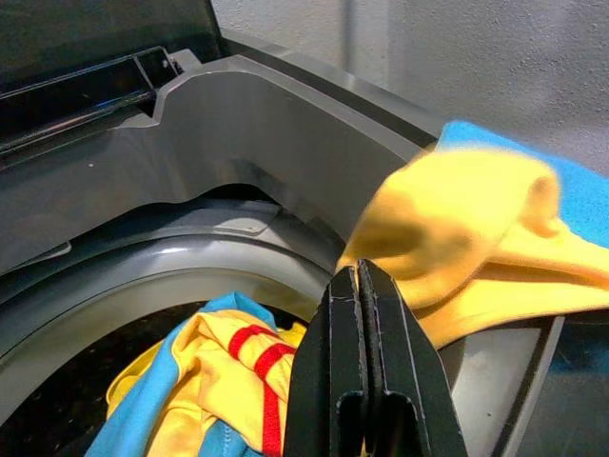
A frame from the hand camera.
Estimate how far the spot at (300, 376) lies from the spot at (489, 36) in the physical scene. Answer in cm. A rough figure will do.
55cm
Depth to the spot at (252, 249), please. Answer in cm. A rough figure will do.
34cm
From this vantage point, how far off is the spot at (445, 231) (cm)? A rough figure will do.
11cm
